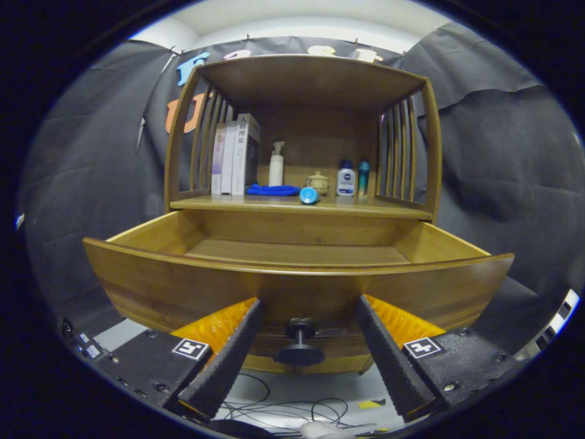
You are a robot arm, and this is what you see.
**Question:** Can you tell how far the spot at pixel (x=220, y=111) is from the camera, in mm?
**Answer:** The camera is 501 millimetres from the spot at pixel (x=220, y=111).

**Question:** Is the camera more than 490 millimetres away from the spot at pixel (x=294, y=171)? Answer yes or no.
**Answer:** Yes

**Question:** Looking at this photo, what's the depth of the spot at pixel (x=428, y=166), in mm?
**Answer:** 331 millimetres or so.

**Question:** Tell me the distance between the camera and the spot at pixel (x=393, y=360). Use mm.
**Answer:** 57 millimetres.

